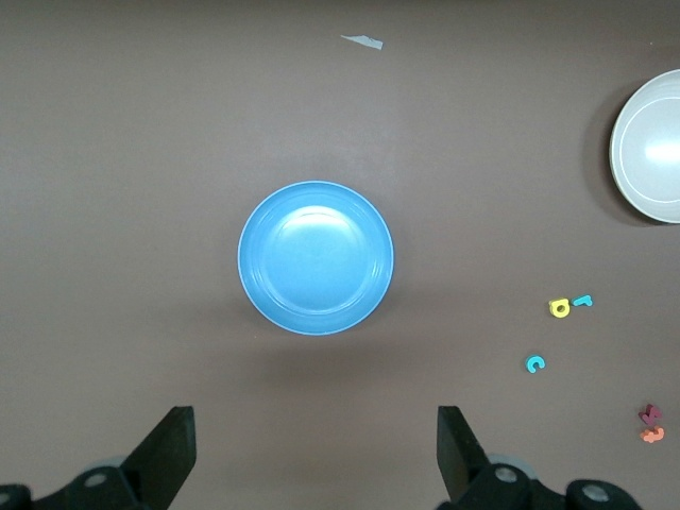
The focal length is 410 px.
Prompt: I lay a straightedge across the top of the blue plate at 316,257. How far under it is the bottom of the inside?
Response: 0.7 inches

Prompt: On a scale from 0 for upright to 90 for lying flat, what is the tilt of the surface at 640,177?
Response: 89°

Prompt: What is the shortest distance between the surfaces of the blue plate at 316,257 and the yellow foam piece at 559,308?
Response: 8.9 inches

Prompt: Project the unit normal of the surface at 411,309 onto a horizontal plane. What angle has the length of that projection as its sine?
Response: 0°

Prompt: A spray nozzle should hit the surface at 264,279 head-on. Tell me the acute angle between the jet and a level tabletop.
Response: 67°

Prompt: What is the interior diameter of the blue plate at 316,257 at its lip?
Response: 7.3 inches

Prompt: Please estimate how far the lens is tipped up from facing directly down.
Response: 5°

